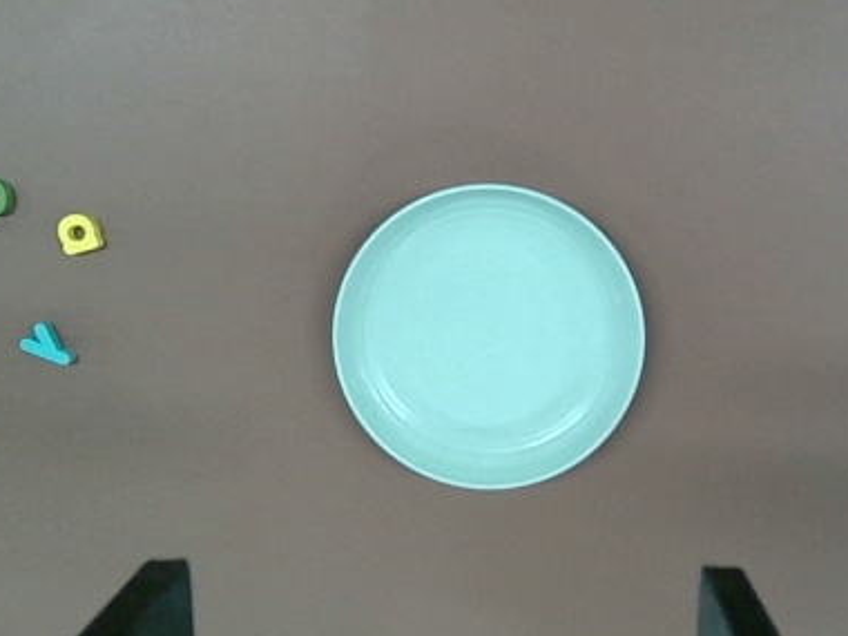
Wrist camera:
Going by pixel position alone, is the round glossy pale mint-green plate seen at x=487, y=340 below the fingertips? no
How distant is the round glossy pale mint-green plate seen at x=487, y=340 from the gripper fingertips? 406 mm
